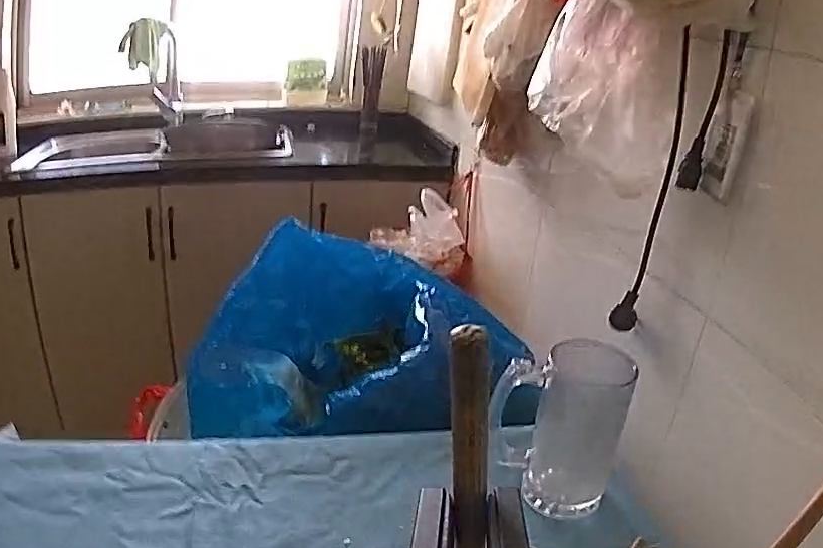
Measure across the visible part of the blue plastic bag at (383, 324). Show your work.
Actual size ≈ 40.1 cm
Edges: (206, 330), (498, 321)
Size in the image = √((498 − 206)² + (330 − 321)²) = 292 px
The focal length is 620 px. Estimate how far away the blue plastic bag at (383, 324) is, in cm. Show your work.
Distance from the camera = focal length × actual size ÷ size in the image = 620 × 40.1 ÷ 292 = 85.1 cm
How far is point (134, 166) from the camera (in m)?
1.247
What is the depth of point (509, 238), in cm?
116.5
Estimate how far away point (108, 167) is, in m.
1.226
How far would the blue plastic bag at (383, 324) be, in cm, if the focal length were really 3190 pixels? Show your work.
Distance from the camera = focal length × actual size ÷ size in the image = 3190 × 40.1 ÷ 292 = 438.1 cm
